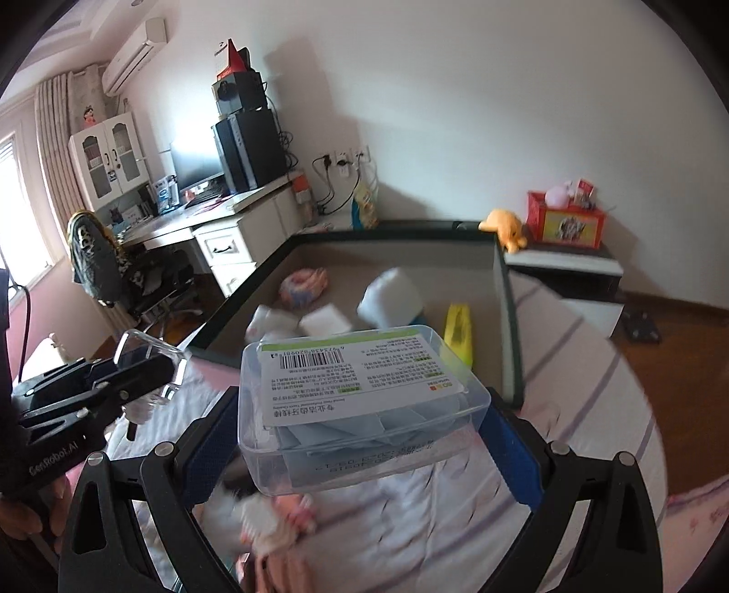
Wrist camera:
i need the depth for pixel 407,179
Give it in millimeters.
around 1197 millimeters
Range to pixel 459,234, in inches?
around 12.5 inches
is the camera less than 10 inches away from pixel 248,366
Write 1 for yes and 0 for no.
1
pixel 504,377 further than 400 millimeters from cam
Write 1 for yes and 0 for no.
0
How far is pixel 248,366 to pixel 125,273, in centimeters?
around 174.8 centimeters
